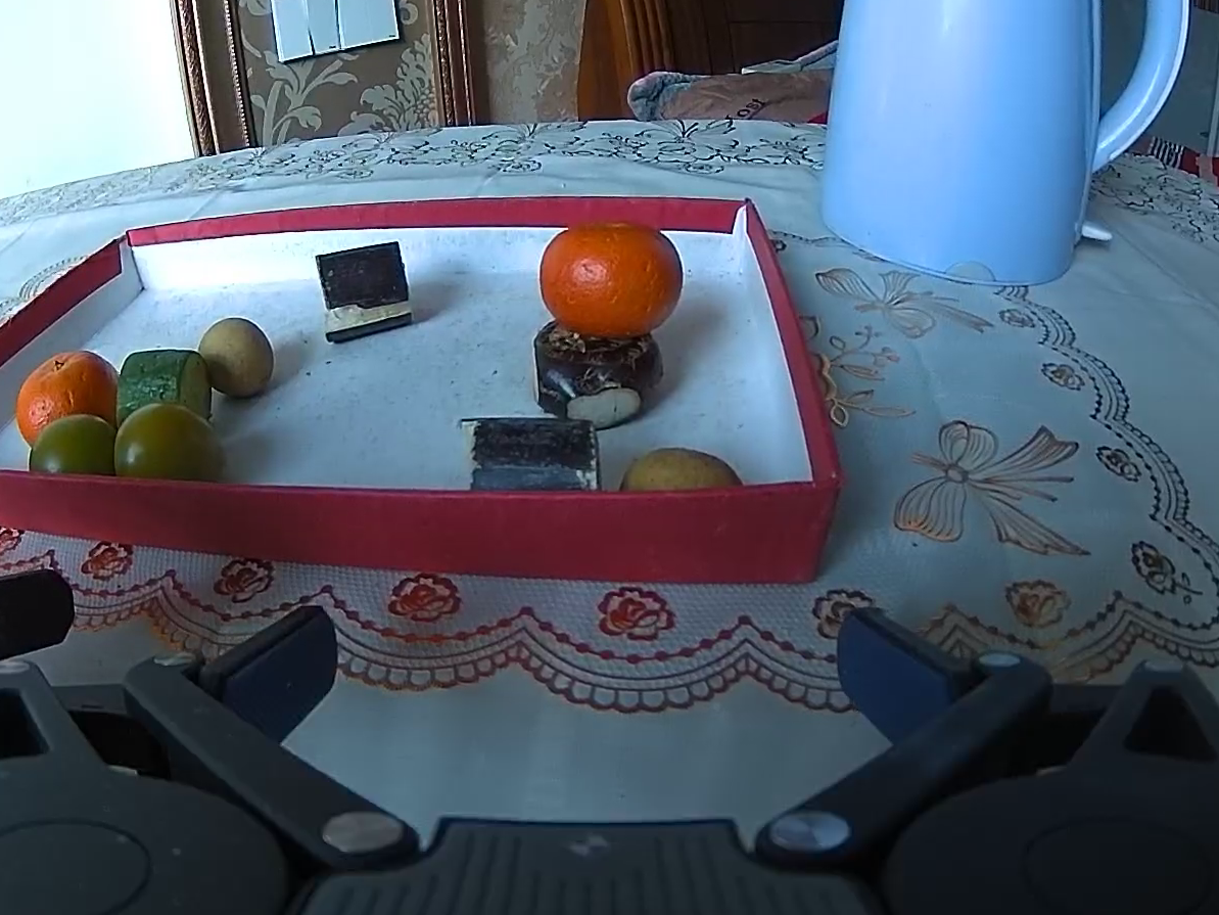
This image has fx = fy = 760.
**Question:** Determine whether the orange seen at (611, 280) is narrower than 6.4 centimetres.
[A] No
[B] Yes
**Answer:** [B]

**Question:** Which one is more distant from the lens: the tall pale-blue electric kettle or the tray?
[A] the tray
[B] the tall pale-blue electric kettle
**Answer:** [B]

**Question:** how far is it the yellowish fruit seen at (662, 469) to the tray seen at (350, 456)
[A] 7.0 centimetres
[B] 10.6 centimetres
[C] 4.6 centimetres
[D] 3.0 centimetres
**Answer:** [B]

